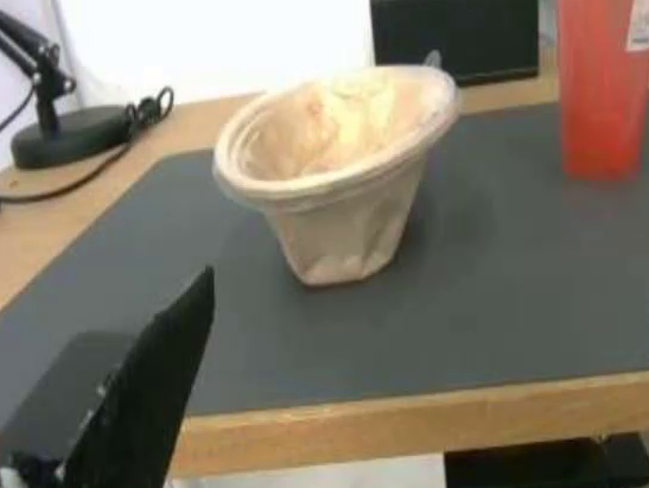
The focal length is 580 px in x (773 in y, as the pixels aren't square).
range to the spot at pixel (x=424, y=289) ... 33.0 cm
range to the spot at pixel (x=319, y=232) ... 32.1 cm
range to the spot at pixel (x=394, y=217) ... 33.5 cm
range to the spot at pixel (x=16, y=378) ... 33.5 cm
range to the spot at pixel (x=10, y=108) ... 94.7 cm
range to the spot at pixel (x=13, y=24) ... 73.8 cm
